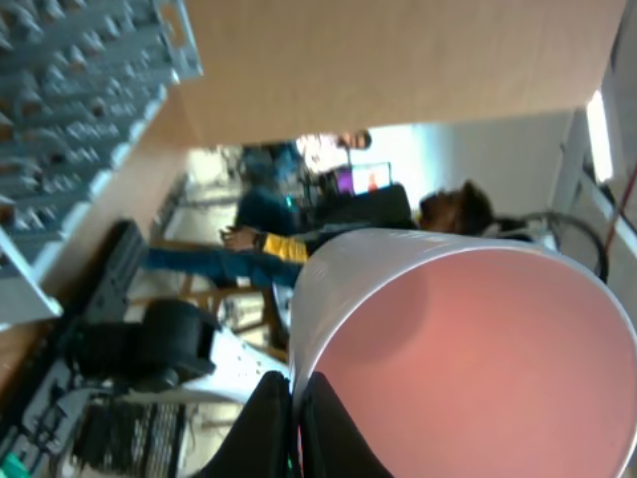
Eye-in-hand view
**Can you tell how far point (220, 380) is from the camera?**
Looks like 44.8cm.

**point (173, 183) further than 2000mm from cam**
No

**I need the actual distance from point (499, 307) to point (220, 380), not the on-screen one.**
Best guess: 36.9cm.

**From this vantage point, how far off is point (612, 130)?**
332.7cm or so.

